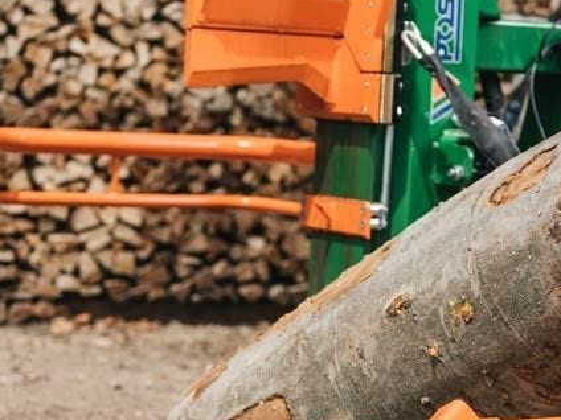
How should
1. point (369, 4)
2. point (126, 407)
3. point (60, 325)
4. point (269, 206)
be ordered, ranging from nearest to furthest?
point (369, 4) < point (269, 206) < point (126, 407) < point (60, 325)

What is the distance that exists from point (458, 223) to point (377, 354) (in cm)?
28

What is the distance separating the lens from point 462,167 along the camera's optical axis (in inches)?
152

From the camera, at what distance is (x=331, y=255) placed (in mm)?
4005

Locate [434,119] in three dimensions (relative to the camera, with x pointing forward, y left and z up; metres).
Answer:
(3.89, -0.36, 0.21)

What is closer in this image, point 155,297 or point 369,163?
point 369,163

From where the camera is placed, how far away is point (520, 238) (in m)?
2.71

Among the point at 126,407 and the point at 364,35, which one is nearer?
the point at 364,35

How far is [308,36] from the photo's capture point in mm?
3821

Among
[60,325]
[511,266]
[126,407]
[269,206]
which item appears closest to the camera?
[511,266]

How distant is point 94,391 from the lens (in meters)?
5.80

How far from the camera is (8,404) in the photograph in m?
5.49

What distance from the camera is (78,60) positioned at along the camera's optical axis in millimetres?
6562

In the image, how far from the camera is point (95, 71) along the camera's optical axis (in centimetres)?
658

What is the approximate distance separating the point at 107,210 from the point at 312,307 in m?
3.60

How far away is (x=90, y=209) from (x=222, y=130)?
63 centimetres

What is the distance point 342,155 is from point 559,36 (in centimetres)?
62

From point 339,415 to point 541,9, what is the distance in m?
4.62

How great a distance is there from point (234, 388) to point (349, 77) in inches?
34.5

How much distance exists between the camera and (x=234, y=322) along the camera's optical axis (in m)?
7.01

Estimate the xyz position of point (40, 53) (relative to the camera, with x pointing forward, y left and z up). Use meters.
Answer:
(6.48, 0.93, 0.61)

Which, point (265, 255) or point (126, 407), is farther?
point (265, 255)

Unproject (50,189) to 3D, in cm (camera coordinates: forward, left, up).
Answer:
(658, 91, 8)
